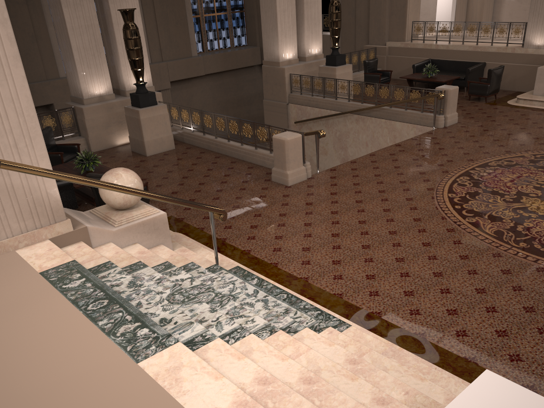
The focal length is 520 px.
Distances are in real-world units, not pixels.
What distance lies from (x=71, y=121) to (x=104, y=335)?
9200 millimetres

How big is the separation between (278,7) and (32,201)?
11.2m

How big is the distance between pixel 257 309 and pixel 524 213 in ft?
15.3

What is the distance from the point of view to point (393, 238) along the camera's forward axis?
6917 mm

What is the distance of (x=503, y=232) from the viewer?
22.6 feet

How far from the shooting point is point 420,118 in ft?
39.9

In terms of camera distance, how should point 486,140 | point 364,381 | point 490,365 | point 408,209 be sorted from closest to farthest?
point 364,381 → point 490,365 → point 408,209 → point 486,140

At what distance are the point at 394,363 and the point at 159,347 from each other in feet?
6.35

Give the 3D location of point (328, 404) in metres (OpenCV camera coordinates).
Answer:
(0.36, 1.29, 3.21)

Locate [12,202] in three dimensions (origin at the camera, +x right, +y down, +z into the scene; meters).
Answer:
(-2.47, -0.01, 5.00)

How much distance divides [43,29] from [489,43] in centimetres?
1371

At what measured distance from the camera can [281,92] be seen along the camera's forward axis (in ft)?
50.6

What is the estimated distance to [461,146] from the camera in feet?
34.5

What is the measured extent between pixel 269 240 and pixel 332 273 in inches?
48.8

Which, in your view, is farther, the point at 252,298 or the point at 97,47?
the point at 97,47

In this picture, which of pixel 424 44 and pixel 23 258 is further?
pixel 424 44

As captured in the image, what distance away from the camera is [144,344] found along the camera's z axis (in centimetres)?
350

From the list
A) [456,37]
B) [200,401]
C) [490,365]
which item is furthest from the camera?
[456,37]

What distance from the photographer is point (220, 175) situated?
9784 millimetres

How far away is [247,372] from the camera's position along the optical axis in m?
3.37

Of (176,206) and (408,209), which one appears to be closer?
(408,209)

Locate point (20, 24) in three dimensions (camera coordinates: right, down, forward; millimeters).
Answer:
(-7690, -5416, 16777)

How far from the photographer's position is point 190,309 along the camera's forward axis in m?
4.37
